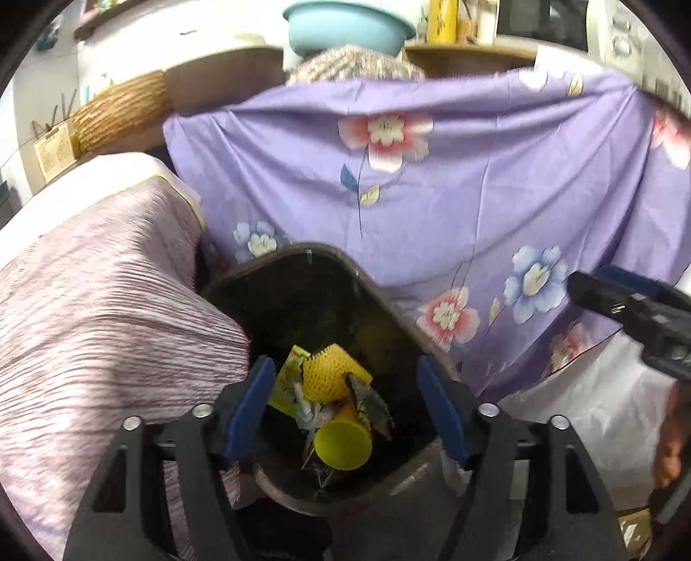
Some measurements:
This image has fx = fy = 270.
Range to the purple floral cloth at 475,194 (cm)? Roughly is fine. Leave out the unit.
37
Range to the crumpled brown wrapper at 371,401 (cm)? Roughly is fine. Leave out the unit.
34
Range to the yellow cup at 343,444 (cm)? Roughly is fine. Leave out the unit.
28
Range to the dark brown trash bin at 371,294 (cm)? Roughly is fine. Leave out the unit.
30
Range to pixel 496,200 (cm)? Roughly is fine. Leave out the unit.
35
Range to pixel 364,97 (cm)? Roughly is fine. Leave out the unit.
33
